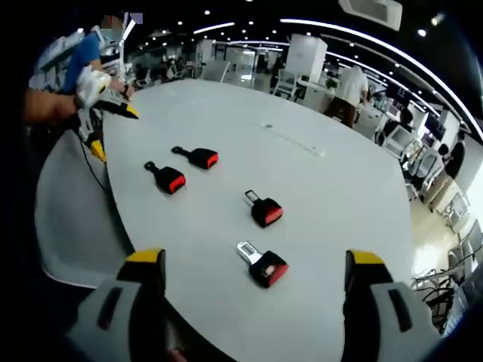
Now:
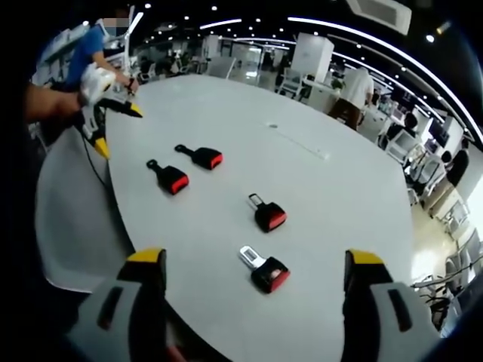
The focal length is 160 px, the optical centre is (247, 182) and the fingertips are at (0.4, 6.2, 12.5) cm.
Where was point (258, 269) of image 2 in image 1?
[255, 264]
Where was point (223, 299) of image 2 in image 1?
[222, 295]
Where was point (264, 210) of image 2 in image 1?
[260, 205]
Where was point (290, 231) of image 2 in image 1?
[286, 226]
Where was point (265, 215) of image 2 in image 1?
[261, 210]
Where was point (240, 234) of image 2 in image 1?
[237, 231]
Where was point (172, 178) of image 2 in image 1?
[169, 178]
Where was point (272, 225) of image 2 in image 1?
[269, 220]
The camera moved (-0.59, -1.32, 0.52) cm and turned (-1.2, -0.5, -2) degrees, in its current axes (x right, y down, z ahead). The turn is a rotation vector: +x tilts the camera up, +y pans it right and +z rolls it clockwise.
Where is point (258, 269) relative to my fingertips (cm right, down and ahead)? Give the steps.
In image 1: (255, 264)
Lens distortion: too large to triangulate
Estimated depth ~ 21.8 cm
Right of the camera ~ 1.6 cm
Down from the camera ~ 13.3 cm
Offset = (right, down, depth) - fingertips = (1.6, 13.3, 21.8) - (0.4, 6.2, 12.5) = (1.2, 7.1, 9.3) cm
Is that point where the fingertips would close? no
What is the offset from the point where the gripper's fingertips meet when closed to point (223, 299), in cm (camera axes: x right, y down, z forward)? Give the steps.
In image 1: (222, 295)
Lens distortion: too large to triangulate
Estimated depth ~ 19.7 cm
Right of the camera ~ -3.7 cm
Down from the camera ~ 18.2 cm
Offset = (right, down, depth) - fingertips = (-3.7, 18.2, 19.7) - (0.4, 6.2, 12.5) = (-4.1, 12.0, 7.2) cm
Is that point where the fingertips would close? no
